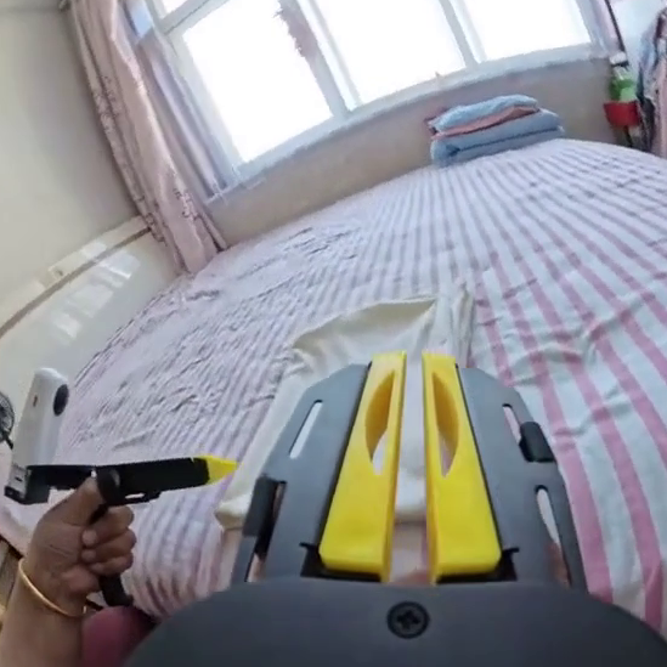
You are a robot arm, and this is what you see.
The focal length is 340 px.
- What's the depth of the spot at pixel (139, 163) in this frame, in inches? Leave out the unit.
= 95.6
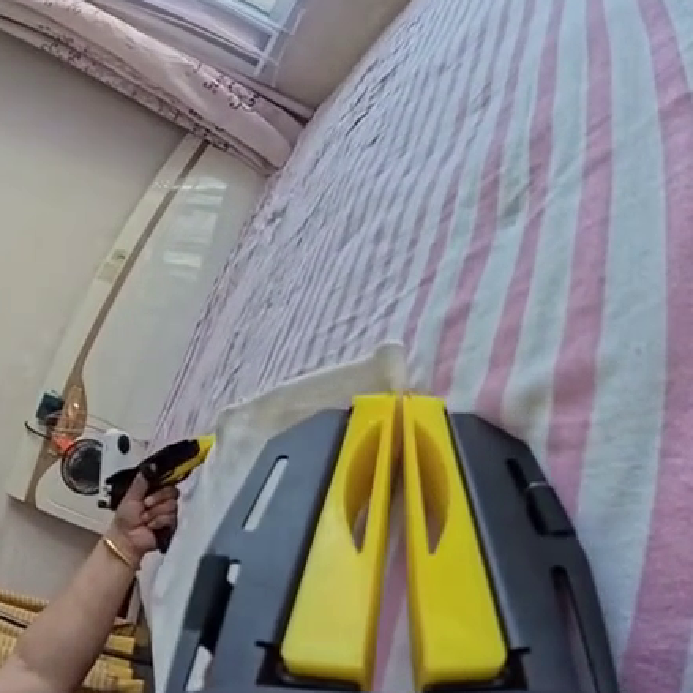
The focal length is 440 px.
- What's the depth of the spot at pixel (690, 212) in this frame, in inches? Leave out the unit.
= 4.7
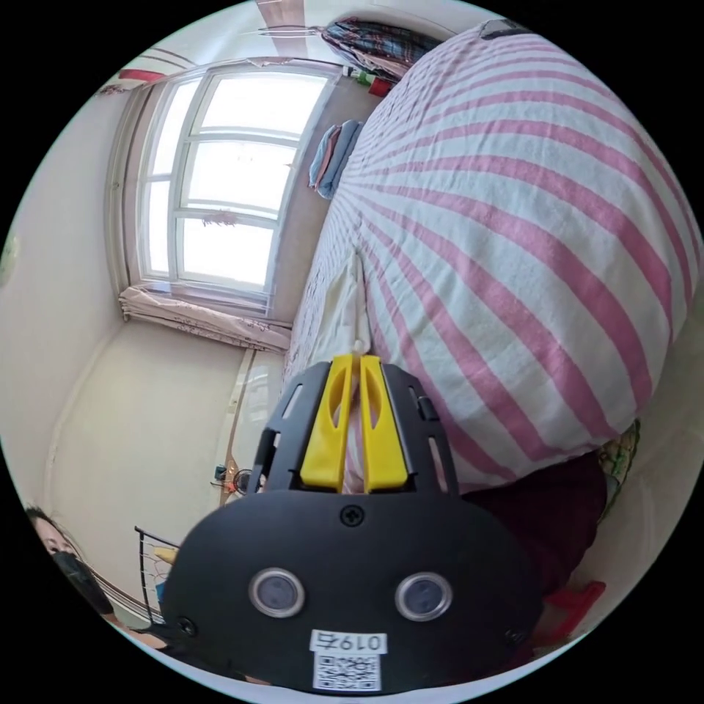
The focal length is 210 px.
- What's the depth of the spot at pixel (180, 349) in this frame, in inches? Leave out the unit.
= 99.3
